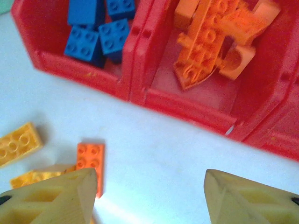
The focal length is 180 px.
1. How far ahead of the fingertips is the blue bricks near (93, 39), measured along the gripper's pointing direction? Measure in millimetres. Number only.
139
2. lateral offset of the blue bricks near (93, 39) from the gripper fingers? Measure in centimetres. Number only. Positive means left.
6.1
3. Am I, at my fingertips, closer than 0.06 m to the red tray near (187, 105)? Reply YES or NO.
NO
